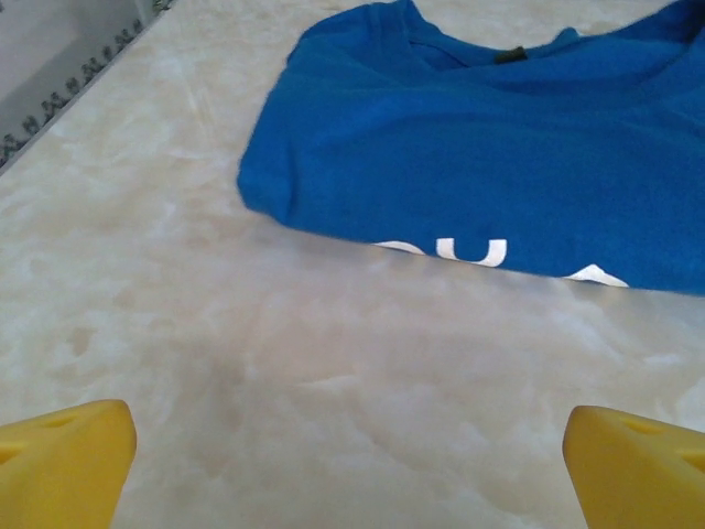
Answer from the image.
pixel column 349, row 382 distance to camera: 6.5 inches
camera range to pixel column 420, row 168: 7.3 inches
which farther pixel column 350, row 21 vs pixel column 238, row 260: pixel column 350, row 21
